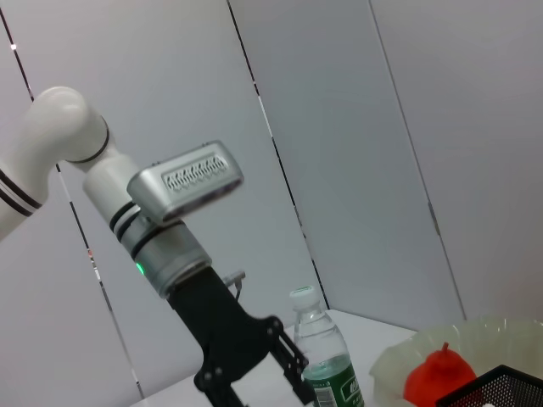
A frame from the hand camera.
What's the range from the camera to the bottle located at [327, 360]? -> 58.8 cm.
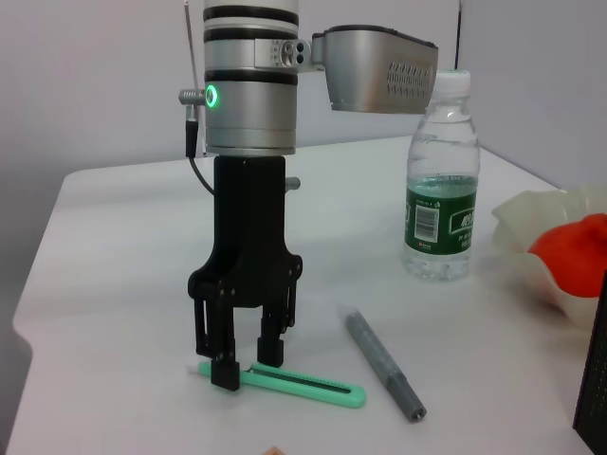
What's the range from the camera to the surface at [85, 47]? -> 77.8 cm.
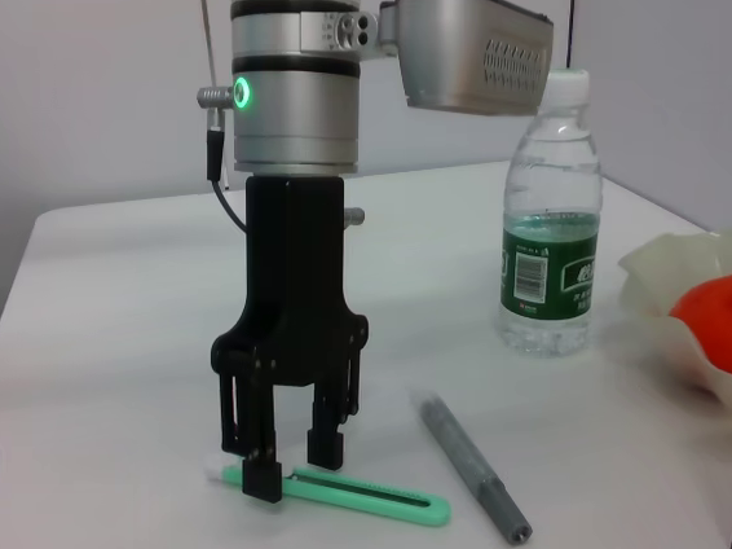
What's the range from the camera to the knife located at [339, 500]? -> 38.5 cm.
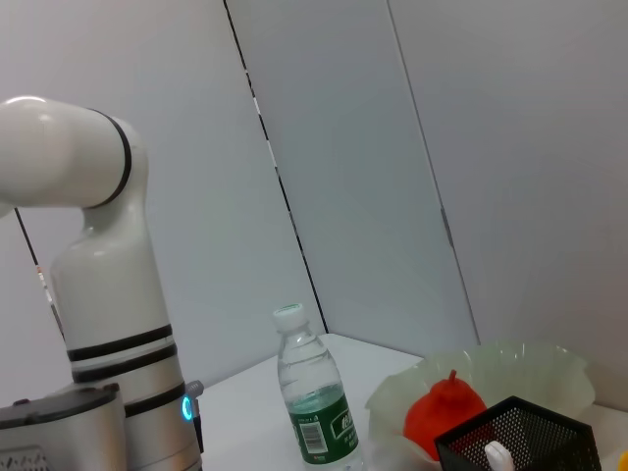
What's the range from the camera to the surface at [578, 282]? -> 56.3 cm.
